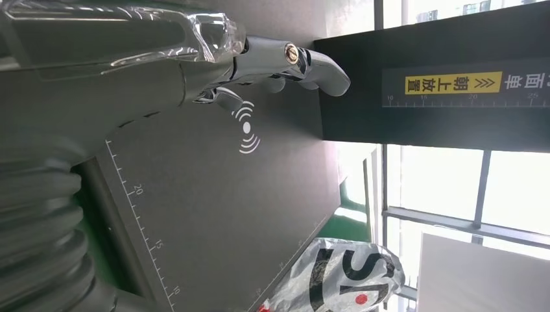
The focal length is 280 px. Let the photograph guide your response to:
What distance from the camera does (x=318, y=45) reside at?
0.383 metres
